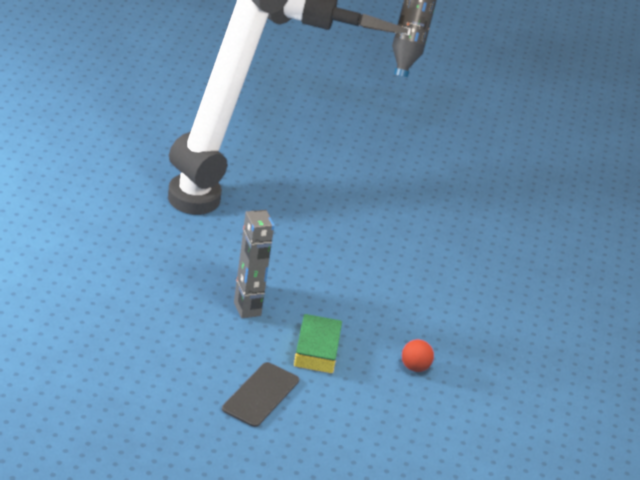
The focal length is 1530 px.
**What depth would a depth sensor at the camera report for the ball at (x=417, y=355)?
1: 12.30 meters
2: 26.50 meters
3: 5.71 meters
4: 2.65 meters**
4

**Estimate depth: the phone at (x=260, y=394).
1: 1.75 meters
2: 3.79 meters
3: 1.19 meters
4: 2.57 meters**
4

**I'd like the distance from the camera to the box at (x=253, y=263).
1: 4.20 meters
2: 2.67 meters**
2

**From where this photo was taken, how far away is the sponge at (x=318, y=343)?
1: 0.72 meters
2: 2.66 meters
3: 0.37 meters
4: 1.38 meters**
2

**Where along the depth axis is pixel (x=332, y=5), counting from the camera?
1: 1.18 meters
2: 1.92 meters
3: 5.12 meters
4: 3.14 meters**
4

